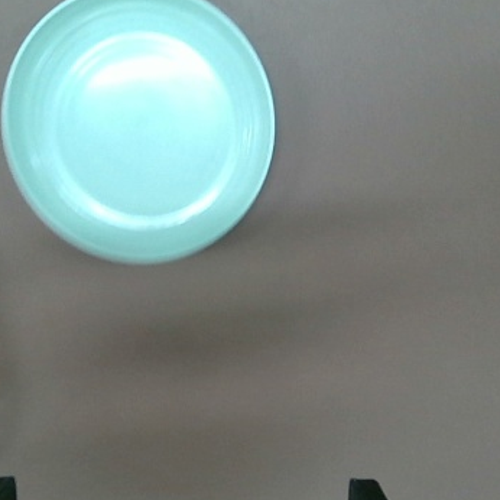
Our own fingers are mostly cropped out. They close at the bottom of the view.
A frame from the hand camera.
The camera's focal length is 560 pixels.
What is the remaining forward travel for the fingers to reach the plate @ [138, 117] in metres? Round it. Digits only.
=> 0.27
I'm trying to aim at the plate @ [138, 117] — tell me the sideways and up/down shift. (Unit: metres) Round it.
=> left 0.05 and up 0.16
